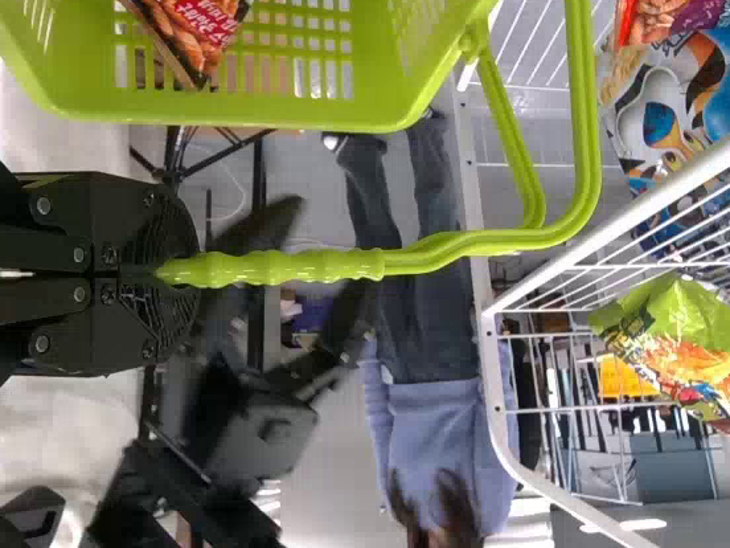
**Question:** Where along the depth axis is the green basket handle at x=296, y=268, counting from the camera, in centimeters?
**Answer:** 16.0 cm

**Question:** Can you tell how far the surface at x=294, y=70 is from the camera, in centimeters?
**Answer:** 38.3 cm

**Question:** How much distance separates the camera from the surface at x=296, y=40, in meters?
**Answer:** 0.381 m

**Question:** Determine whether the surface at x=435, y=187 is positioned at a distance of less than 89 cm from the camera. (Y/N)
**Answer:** N

